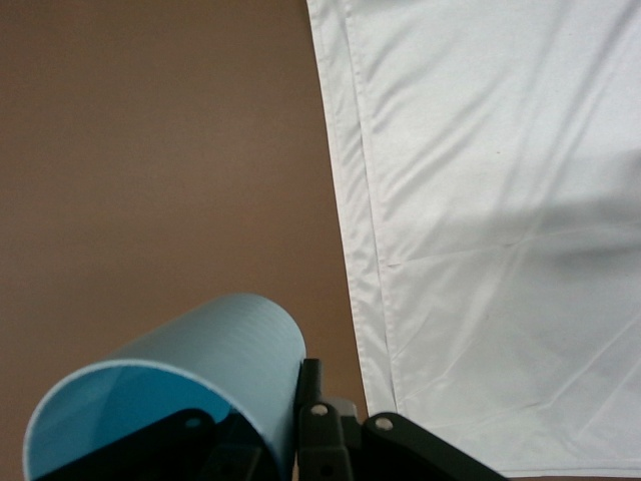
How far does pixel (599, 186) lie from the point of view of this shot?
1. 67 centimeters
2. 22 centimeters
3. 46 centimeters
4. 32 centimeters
3.

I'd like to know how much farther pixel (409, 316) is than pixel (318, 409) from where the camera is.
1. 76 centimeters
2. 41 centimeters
2.

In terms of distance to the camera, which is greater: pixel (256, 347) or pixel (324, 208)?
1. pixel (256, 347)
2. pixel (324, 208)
2.

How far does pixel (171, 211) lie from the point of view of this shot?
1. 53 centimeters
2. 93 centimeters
1.

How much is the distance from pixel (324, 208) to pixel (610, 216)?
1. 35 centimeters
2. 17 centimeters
1.

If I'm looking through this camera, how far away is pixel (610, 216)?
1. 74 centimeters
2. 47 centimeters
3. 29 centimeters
2.

